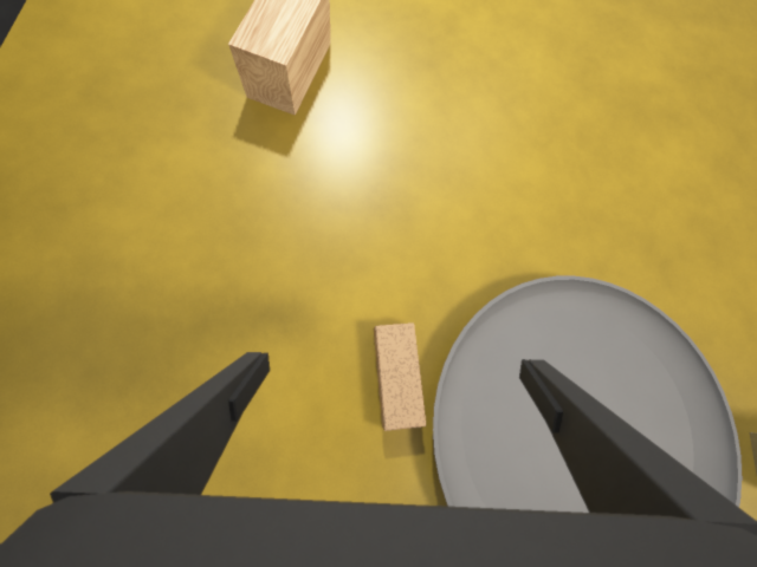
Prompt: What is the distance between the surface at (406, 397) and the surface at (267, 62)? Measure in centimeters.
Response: approximately 25.2 cm

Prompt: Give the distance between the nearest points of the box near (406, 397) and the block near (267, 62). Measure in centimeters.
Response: approximately 19.0 cm

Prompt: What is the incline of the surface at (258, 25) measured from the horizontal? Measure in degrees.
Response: approximately 0°

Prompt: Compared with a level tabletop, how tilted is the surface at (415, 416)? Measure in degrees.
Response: approximately 0°

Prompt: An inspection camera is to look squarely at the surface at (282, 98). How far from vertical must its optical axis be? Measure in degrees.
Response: approximately 90°

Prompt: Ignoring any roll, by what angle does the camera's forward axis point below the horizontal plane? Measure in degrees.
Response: approximately 75°

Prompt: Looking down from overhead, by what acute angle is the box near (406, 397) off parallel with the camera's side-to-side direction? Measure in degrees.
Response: approximately 85°

